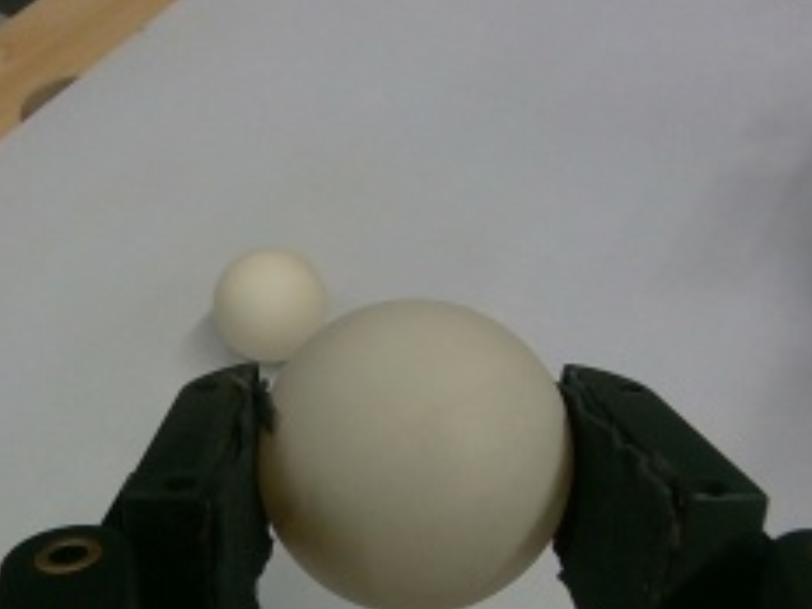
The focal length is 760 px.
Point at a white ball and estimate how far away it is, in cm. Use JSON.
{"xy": [414, 453], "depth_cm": 7.4}
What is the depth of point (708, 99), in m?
0.347
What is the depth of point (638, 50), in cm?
36.7
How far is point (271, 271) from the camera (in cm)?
25.4
